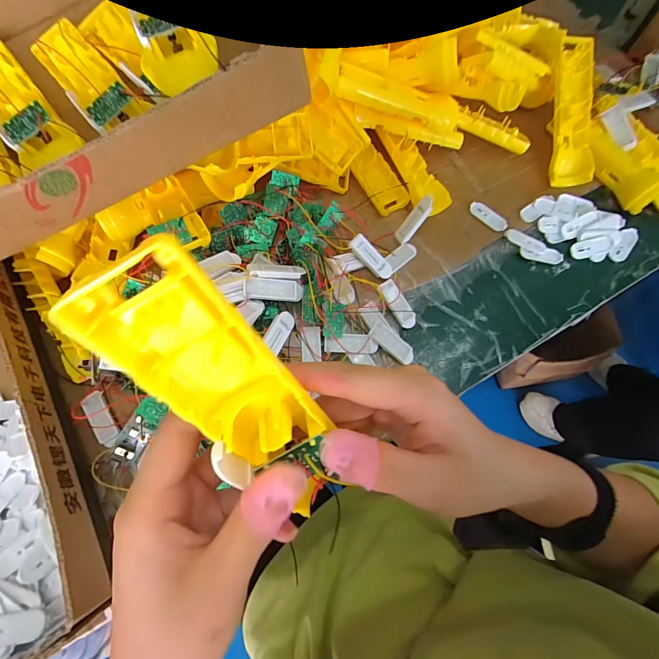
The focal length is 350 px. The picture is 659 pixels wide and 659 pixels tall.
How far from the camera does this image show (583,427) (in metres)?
1.035

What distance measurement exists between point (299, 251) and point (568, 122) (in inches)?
14.31

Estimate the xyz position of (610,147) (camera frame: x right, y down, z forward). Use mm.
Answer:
(338, -218, 420)

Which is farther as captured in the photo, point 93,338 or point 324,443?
point 324,443

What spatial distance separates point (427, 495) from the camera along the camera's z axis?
15.5 centimetres

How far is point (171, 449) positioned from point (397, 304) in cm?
29.3

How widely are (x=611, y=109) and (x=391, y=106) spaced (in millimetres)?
267

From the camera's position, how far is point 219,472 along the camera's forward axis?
0.140 m

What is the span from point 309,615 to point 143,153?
48.5 centimetres

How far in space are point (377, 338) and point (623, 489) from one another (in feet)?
0.766

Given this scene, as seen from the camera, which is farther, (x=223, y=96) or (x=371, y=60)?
(x=371, y=60)

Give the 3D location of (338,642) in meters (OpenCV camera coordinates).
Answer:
(0.009, 0.327, 0.366)

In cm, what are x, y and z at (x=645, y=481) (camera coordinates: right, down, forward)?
(23.8, 11.5, 26.4)

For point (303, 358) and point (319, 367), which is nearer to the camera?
point (319, 367)

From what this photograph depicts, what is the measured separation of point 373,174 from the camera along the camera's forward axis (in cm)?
44.2

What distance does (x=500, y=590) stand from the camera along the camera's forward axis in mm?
298

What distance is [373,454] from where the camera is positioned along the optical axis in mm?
147

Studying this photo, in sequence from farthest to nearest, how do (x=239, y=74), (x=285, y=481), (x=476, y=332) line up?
(x=476, y=332) → (x=239, y=74) → (x=285, y=481)

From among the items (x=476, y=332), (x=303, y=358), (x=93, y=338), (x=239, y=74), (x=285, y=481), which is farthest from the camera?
(x=476, y=332)

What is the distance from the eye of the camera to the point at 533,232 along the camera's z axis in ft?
1.431

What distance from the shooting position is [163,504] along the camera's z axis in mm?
142

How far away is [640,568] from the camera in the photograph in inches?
9.00

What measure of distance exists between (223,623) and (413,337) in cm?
31.1
